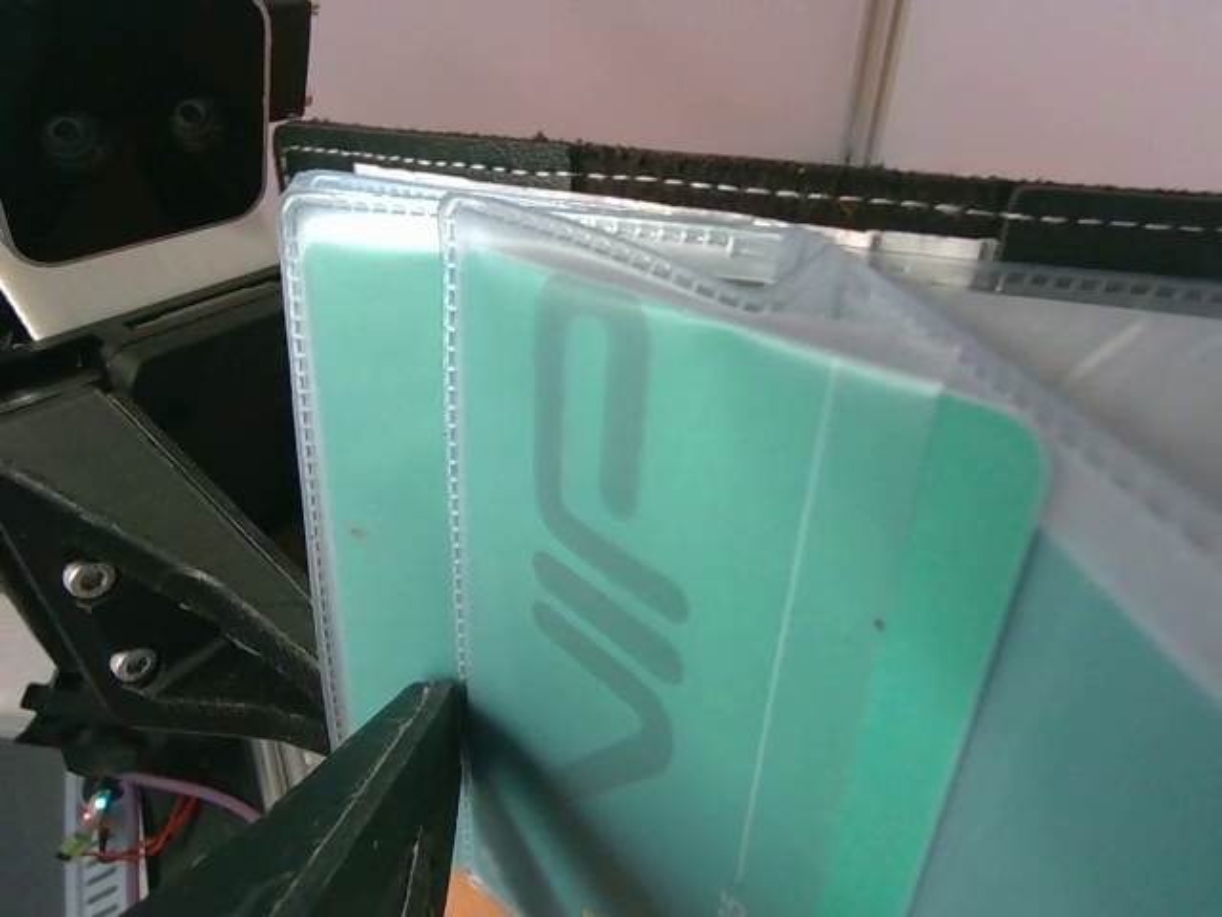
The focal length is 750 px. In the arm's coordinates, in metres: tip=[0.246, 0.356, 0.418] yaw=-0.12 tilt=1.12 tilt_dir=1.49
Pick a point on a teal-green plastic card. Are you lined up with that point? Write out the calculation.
Teal-green plastic card: pixel (739, 543)
Going straight down, the gripper lands at: (610, 719)
Gap right in the image ≈ 0.015 m
Gap up in the image ≈ 0.005 m
Image right, in the arm's axes = (cos(yaw), sin(yaw)) = (cos(-0.12), sin(-0.12)) = (0.993, -0.120)
Image up, in the arm's axes = (-sin(yaw), cos(yaw)) = (0.120, 0.993)
Move = gap right × image right + gap up × image up = 0.015 × (0.993, -0.120) + 0.005 × (0.120, 0.993) = (0.015, 0.003) m
New position = tip + move = (0.246, 0.356) + (0.015, 0.003) = (0.261, 0.359) m
Length of the move = √(0.015² + 0.003²) = 0.015 m
Lined up (within 0.02 m)? 0.015 < 0.02, so yes
